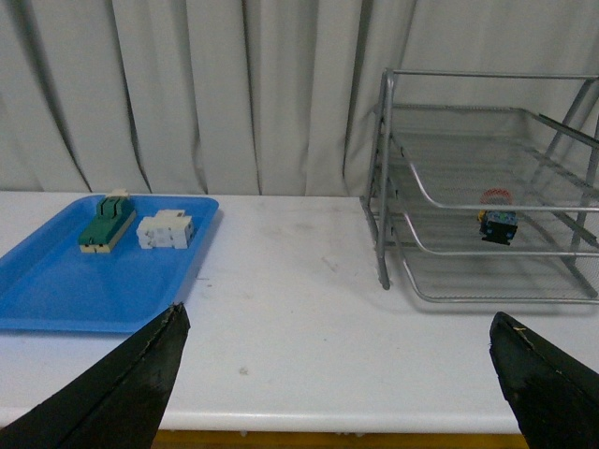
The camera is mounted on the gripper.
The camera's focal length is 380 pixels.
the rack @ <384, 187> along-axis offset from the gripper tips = 15 in
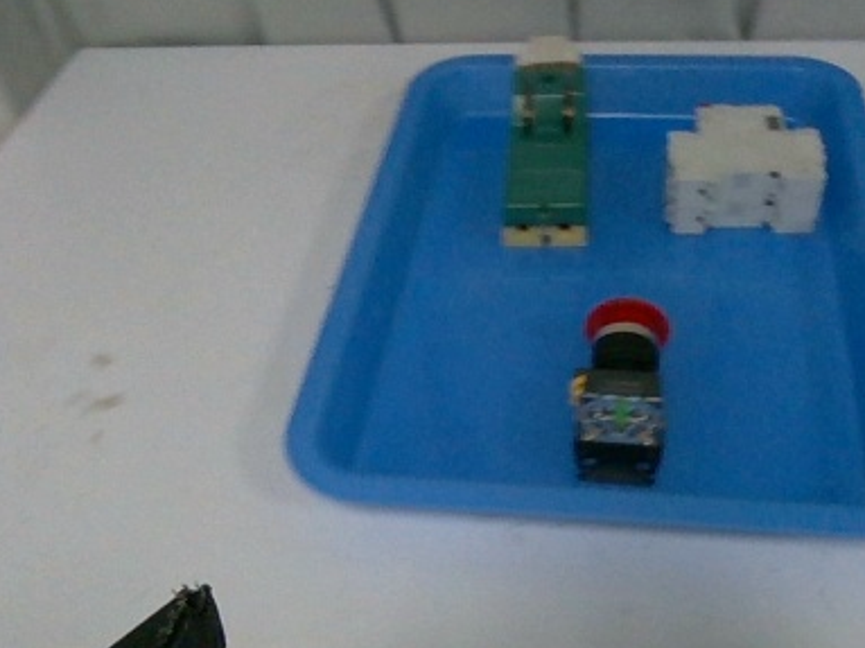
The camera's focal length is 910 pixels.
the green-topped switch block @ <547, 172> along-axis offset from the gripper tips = 16 in
